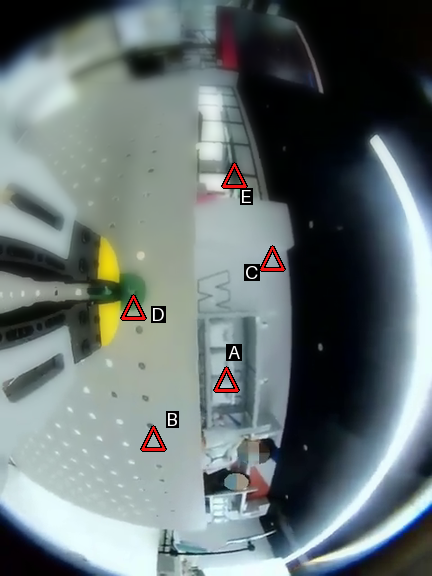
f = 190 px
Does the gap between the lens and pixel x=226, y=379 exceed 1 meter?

yes

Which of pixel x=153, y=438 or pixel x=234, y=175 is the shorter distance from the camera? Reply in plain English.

The nearer to the camera, of pixel x=153, y=438 and pixel x=234, y=175, is pixel x=153, y=438.

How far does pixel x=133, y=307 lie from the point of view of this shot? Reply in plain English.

The camera sees pixel x=133, y=307 at a depth of 0.121 meters.

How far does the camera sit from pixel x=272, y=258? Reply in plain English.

The distance between the camera and pixel x=272, y=258 comes out to 2.825 meters.

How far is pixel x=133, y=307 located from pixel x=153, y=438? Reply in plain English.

distance from pixel x=133, y=307 to pixel x=153, y=438 is roughly 0.107 meters

